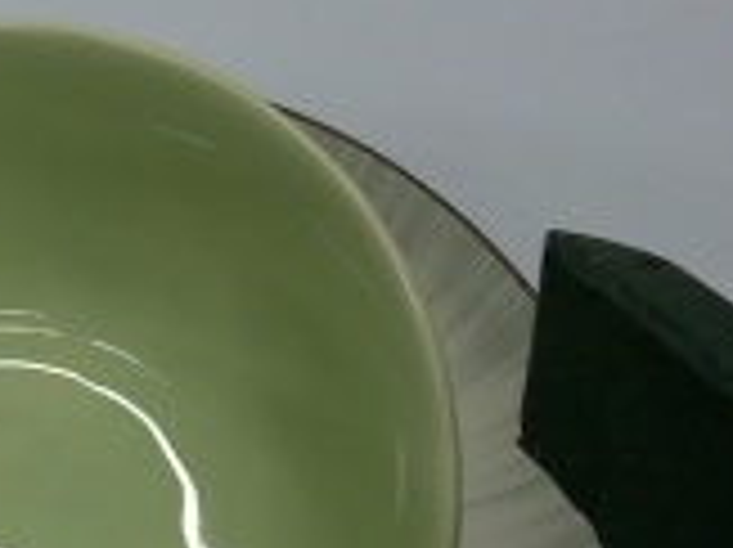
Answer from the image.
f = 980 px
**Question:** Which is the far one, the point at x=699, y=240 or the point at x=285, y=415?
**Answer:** the point at x=699, y=240

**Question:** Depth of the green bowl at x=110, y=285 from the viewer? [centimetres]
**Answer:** 15.9 centimetres

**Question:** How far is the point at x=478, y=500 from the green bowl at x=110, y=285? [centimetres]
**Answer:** 6.9 centimetres

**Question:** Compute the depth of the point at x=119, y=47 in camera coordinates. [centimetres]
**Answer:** 13.2 centimetres

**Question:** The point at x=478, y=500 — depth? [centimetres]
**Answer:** 16.6 centimetres

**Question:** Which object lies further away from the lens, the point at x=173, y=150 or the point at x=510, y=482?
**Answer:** the point at x=510, y=482

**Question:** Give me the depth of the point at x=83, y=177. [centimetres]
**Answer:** 14.7 centimetres

